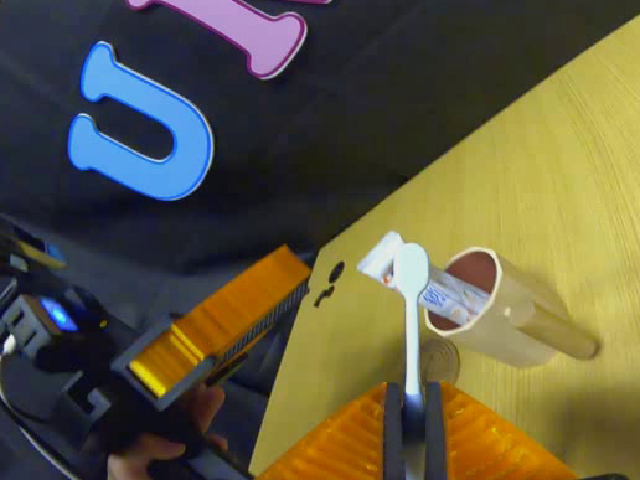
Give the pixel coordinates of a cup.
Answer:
[516,328]

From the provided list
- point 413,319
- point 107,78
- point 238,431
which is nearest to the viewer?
point 413,319

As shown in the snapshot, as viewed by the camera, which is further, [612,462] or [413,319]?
[612,462]

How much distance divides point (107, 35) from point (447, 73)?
549 millimetres

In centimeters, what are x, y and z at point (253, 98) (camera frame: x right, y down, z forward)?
(-11.1, -24.3, 58.5)

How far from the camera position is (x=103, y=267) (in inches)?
42.30

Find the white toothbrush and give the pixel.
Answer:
(411, 316)

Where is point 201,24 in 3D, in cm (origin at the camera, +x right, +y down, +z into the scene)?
(-18.8, -33.6, 48.0)

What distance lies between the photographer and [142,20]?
480mm

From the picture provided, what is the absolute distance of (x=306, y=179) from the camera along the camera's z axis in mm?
730

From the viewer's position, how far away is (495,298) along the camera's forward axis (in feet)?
0.77

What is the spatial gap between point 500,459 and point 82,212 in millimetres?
1073

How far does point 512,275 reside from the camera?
9.75 inches

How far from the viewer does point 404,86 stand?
53.4 cm

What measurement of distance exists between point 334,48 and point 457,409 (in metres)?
0.52

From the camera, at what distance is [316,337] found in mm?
693

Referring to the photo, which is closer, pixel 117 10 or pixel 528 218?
pixel 528 218

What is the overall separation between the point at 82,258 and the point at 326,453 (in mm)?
1230

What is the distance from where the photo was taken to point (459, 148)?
0.61m
